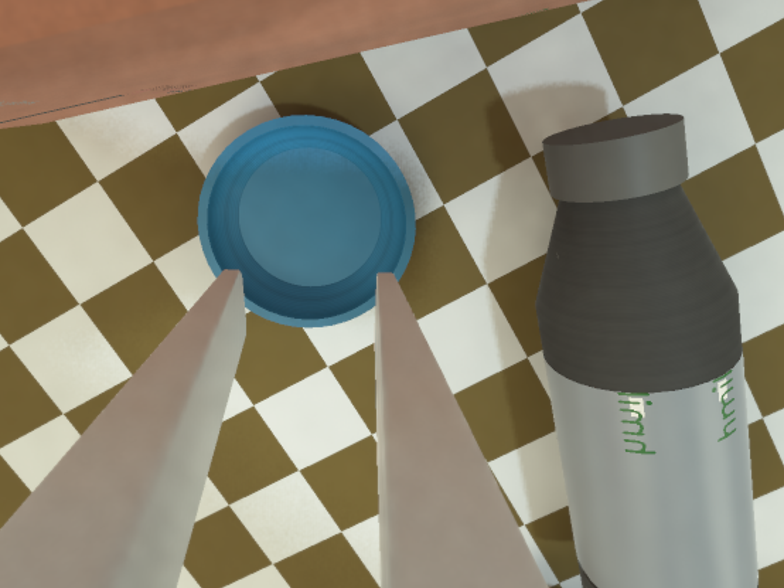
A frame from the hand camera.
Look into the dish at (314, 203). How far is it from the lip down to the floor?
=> 9 mm
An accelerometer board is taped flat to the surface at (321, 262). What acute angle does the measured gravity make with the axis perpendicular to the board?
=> 0°
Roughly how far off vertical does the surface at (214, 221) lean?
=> 33°
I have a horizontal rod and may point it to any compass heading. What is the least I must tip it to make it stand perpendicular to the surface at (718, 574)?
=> 79°
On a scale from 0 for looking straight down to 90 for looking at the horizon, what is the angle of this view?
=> 21°
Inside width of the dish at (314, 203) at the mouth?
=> 53 mm
